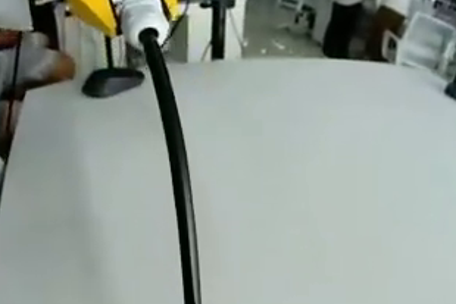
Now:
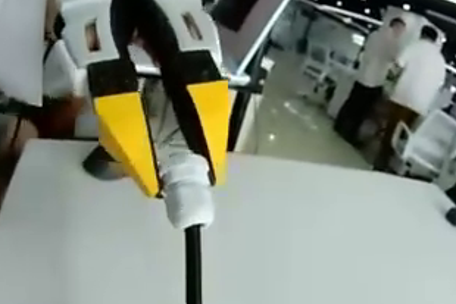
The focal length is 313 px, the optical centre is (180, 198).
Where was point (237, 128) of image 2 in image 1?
[220, 49]
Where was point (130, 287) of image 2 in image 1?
[146, 164]
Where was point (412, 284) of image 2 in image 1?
[426, 139]
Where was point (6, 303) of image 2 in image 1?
[28, 205]
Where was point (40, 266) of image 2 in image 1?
[57, 169]
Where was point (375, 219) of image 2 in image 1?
[374, 93]
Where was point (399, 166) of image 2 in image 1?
hidden
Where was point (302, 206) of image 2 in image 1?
[298, 87]
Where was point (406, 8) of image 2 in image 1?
out of view
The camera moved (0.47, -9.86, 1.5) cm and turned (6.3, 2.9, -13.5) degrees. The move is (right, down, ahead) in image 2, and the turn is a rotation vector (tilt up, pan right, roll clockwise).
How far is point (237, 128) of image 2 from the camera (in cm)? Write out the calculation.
Match in image 1: (220, 49)
Lens distortion: too large to triangulate
Depth by eye: about 70.6 cm
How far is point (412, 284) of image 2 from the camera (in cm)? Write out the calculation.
Match in image 1: (426, 139)
Lens distortion: too large to triangulate
Depth by eye: about 39.4 cm
